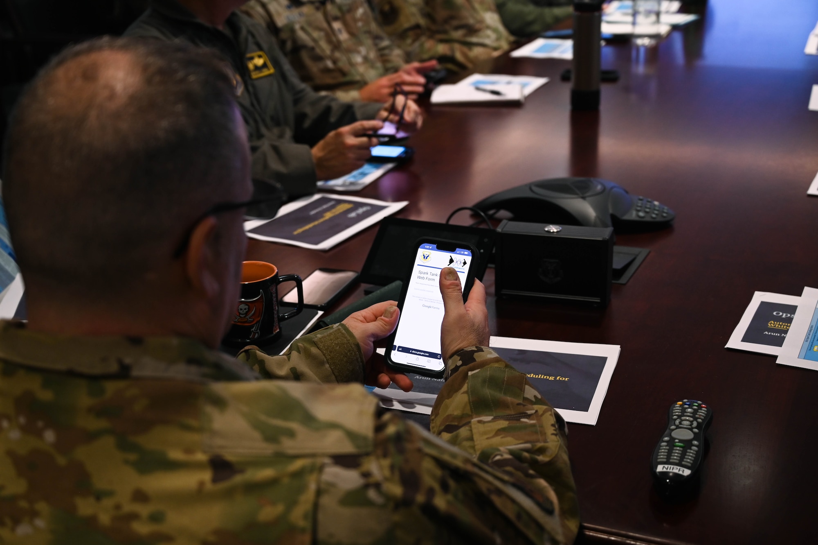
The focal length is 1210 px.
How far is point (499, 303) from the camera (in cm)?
159.9
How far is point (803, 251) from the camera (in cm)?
166.1
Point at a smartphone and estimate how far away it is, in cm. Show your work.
Position in the image: (428, 305)
Endpoints: (406, 371), (447, 241)
Size in the image = √((447 − 406)² + (371 − 241)²) = 136 px
Actual size ≈ 16.2 cm
Depth = focal length × actual size ÷ size in the image = 1210 × 16.2 ÷ 136 = 144.1 cm
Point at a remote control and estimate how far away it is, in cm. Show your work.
Position in the image: (681, 444)
Endpoints: (666, 489), (695, 400)
Size in the image = √((695 − 666)² + (489 − 400)²) = 94 px
Actual size ≈ 9.6 cm
Depth = focal length × actual size ÷ size in the image = 1210 × 9.6 ÷ 94 = 123.6 cm
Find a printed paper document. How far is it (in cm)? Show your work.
Position in the image: (544, 372)
Endpoints: (373, 391), (613, 367)
Size in the image = √((613 − 373)² + (391 − 367)²) = 241 px
Actual size ≈ 28.4 cm
Depth = focal length × actual size ÷ size in the image = 1210 × 28.4 ÷ 241 = 142.6 cm
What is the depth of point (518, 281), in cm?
159.4
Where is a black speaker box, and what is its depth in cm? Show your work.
Position in the image: (554, 263)
Endpoints: (495, 258), (611, 267)
Size in the image = √((611 − 495)² + (267 − 258)²) = 116 px
Actual size ≈ 15.2 cm
Depth = focal length × actual size ÷ size in the image = 1210 × 15.2 ÷ 116 = 158.6 cm
